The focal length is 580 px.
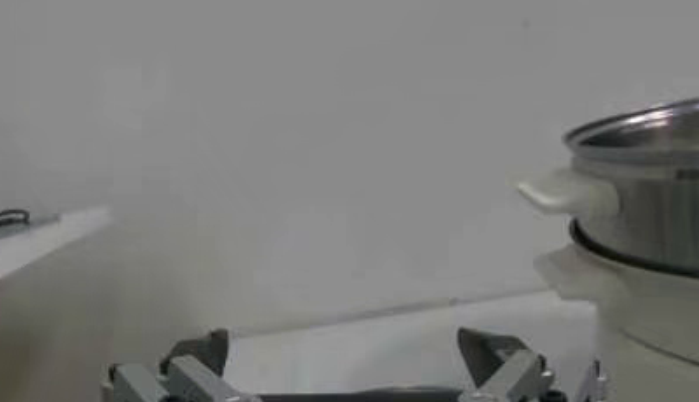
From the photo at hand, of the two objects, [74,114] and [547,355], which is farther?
[74,114]

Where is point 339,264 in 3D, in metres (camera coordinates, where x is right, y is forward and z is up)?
(-0.013, 0.739, -0.082)

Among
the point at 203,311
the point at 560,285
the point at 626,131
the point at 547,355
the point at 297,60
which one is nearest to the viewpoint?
the point at 560,285

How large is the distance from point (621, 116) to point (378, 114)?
0.28 meters

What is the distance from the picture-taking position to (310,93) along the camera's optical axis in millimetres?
701

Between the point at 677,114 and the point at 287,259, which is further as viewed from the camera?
the point at 287,259

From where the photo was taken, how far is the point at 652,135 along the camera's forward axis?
50.3 cm

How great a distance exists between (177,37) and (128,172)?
7.13 inches

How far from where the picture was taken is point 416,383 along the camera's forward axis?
55.6 cm

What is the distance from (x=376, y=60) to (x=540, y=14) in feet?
0.64

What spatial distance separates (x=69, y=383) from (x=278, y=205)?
397 mm

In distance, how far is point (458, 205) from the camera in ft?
2.37

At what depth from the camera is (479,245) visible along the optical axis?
0.73 meters

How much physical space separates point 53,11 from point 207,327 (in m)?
0.45

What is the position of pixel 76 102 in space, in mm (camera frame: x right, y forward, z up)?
(-347, 707, 125)

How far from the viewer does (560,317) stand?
652 millimetres

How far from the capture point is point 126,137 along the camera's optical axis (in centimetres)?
71.3

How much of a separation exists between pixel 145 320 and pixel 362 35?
46.6 centimetres

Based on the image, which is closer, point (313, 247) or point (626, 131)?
point (626, 131)

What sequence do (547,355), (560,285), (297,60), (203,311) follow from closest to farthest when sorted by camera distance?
(560,285) < (547,355) < (297,60) < (203,311)

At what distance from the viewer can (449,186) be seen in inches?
28.29

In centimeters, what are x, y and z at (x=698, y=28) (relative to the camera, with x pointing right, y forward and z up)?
(39.8, 67.8, 19.7)

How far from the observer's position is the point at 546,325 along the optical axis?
25.14 inches
